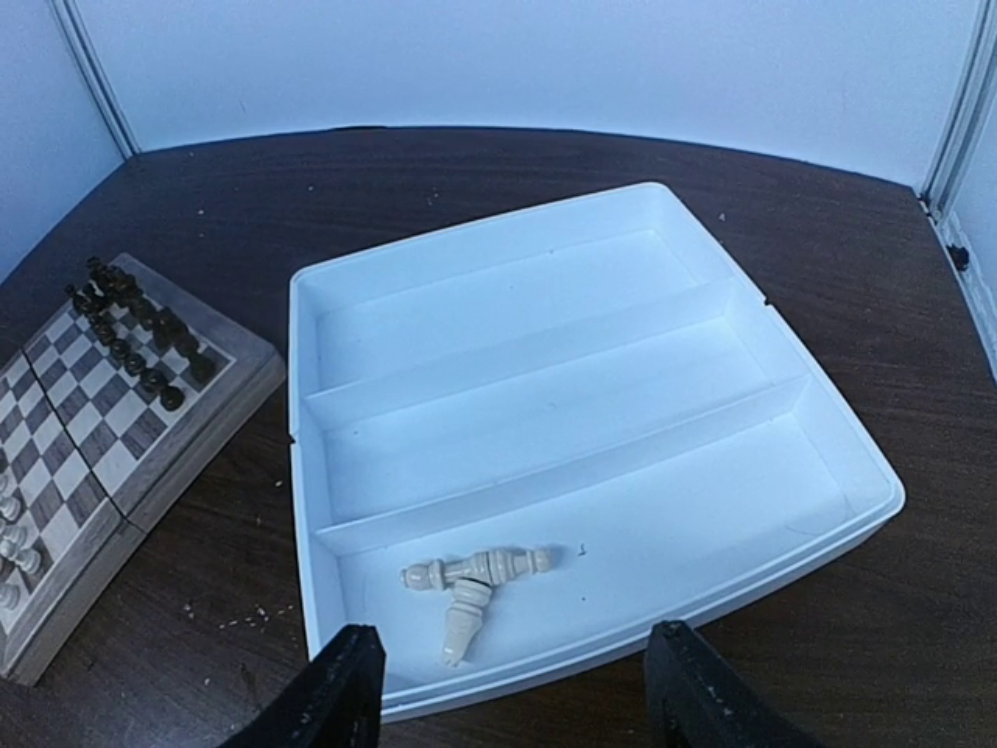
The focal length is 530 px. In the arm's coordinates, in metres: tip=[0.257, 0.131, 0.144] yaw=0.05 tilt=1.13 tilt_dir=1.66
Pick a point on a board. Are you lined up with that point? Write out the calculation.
Board: pixel (98, 455)
Spot straight below the gripper: (549, 704)
Offset right in the image ≈ -0.278 m
Offset up in the image ≈ 0.118 m
Image right, in the arm's axes = (cos(yaw), sin(yaw)) = (cos(0.05), sin(0.05)) = (0.999, 0.050)
Image up, in the arm's axes = (-sin(yaw), cos(yaw)) = (-0.050, 0.999)
Move = offset right * image right + offset up * image up = -0.278 * (0.999, 0.050) + 0.118 * (-0.050, 0.999) = (-0.284, 0.104) m
Target = tip + move = (0.257, 0.131) + (-0.284, 0.104) = (-0.027, 0.235) m
Length of the move = sqrt((-0.284)^2 + 0.104^2) = 0.302 m
Lined up (within 0.02 m)? 0.302 >= 0.02, so no
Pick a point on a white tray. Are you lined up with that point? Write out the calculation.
White tray: pixel (563, 374)
Spot straight below the gripper: (549, 704)
Offset right in the image ≈ 0.018 m
Offset up in the image ≈ 0.176 m
Image right, in the arm's axes = (cos(yaw), sin(yaw)) = (cos(0.05), sin(0.05)) = (0.999, 0.050)
Image up, in the arm's axes = (-sin(yaw), cos(yaw)) = (-0.050, 0.999)
Move = offset right * image right + offset up * image up = 0.018 * (0.999, 0.050) + 0.176 * (-0.050, 0.999) = (0.009, 0.177) m
Target = tip + move = (0.257, 0.131) + (0.009, 0.177) = (0.266, 0.308) m
Length of the move = sqrt(0.009^2 + 0.177^2) = 0.177 m
Lined up (within 0.02 m)? 0.177 >= 0.02, so no
